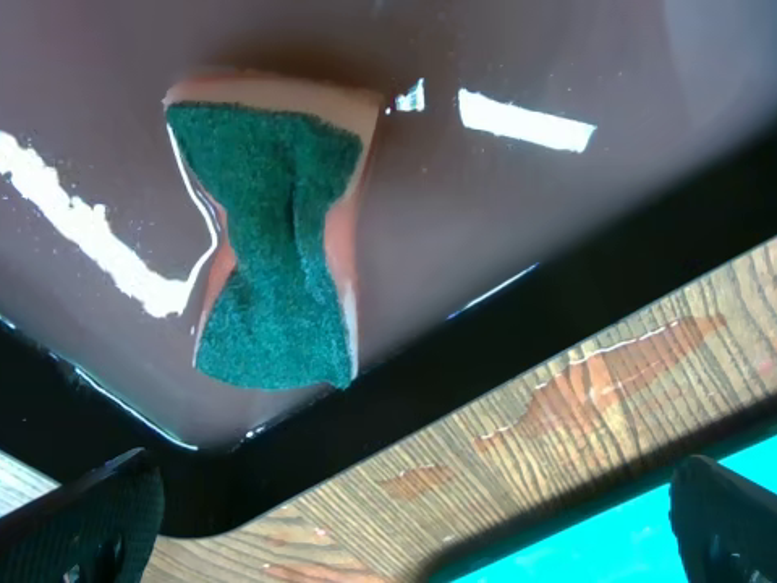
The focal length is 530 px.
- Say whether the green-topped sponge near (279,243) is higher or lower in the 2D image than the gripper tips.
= higher
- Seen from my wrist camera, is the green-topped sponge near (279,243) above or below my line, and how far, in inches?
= 1.0 up
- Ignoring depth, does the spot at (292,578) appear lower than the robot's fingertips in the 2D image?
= yes
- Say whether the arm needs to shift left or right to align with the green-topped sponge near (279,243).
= left
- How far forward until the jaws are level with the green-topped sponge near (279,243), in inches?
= 2.2
